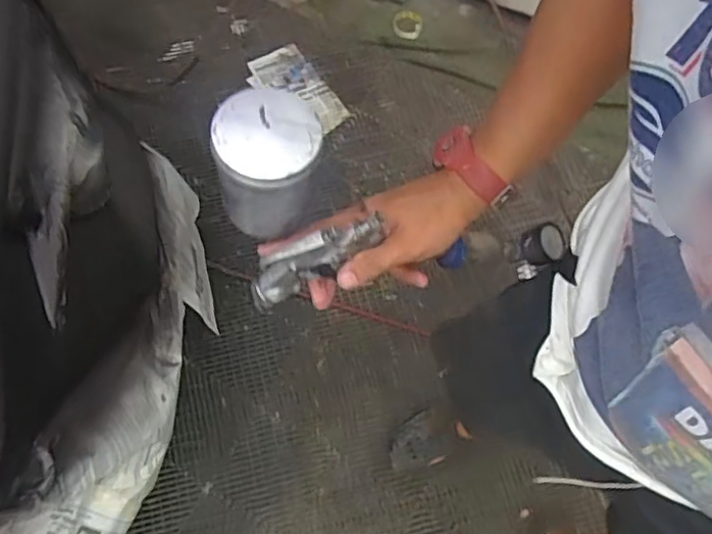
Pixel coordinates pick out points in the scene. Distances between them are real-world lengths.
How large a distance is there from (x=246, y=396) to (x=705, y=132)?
4.087 ft

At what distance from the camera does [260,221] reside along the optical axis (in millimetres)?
493

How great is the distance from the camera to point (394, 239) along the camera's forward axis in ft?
1.669

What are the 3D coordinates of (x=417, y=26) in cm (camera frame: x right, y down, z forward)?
(17.3, -68.2, 179.9)

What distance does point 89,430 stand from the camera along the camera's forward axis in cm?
65.7

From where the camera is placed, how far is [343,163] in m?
1.648

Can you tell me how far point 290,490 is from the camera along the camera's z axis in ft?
4.339

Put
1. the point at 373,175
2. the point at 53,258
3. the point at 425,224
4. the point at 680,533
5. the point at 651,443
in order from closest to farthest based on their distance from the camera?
the point at 651,443 < the point at 425,224 < the point at 680,533 < the point at 53,258 < the point at 373,175

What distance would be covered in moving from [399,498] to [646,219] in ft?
3.680

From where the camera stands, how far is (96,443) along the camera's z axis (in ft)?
2.185

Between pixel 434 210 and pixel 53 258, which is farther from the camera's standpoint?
pixel 53 258

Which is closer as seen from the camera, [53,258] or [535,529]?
[53,258]

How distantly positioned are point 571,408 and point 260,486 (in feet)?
3.003

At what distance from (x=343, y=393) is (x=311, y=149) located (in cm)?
108.4

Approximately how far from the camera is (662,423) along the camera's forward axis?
1.292 ft

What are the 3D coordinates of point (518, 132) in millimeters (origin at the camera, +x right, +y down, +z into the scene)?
(127, -105, 497)

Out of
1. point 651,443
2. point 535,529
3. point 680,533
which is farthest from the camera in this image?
point 535,529

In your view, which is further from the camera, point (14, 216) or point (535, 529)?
point (535, 529)

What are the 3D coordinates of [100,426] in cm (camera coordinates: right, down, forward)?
(-28.2, 17.5, 67.4)

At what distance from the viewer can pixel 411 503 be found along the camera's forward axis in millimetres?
1335

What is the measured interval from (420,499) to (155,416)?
0.745 metres

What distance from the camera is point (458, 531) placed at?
131.7cm

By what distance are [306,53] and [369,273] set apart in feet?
4.561
